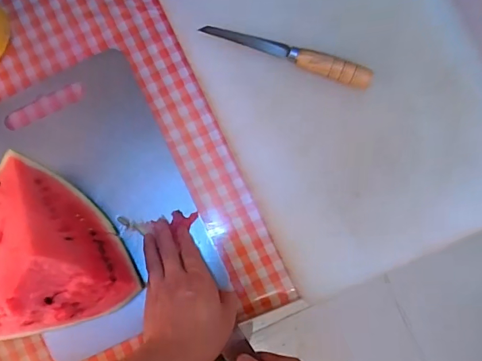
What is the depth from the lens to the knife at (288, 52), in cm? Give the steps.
Opposite edges: (204, 26), (371, 82)
True size parallel to the image plane ~ 20.3 cm
Size in the image = sqrt((371 - 204)**2 + (82 - 26)**2) = 176 px
Focal length ~ 440 px
Depth = focal length * true size / size in the image = 440 * 20.3 / 176 = 50.8 cm
